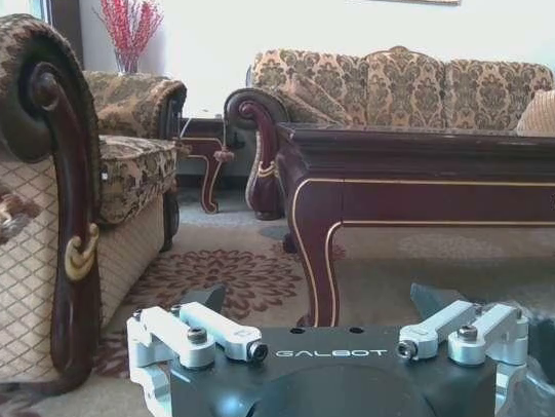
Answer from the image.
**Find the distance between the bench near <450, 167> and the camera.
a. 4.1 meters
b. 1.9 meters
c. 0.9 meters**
c. 0.9 meters

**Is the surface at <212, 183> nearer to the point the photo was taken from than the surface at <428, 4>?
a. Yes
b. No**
a. Yes

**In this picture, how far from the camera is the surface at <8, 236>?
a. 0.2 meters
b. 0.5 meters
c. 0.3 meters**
b. 0.5 meters

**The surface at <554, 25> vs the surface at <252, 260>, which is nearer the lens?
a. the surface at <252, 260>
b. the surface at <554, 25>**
a. the surface at <252, 260>

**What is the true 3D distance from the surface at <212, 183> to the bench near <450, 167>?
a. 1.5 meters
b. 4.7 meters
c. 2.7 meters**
a. 1.5 meters

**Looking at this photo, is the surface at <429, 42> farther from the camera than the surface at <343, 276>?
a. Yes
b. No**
a. Yes

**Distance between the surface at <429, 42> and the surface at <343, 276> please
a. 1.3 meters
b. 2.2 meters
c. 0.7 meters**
b. 2.2 meters

